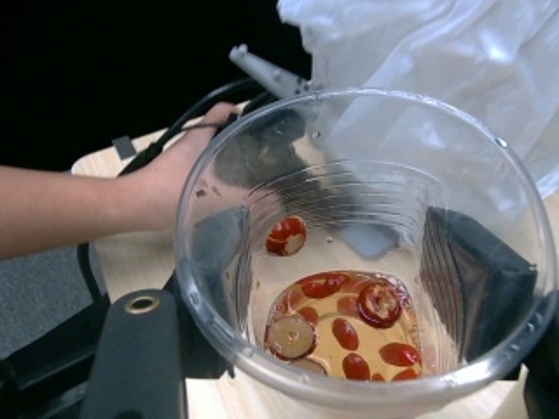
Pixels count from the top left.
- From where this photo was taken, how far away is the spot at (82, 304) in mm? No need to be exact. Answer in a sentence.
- Along the camera's viewing axis, the spot at (82, 304) is 1093 millimetres out.
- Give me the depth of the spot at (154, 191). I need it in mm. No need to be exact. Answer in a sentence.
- Seen from the camera, the spot at (154, 191) lies at a depth of 288 millimetres.
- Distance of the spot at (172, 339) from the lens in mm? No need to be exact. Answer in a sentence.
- The camera depth at the spot at (172, 339) is 61 millimetres.
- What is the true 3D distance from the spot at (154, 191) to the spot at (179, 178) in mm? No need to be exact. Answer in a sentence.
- As the crow flies, the spot at (154, 191) to the spot at (179, 178) is 20 millimetres.
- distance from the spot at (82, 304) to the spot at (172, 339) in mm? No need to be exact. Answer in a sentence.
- From the spot at (82, 304) to the spot at (172, 339) it is 1187 millimetres.
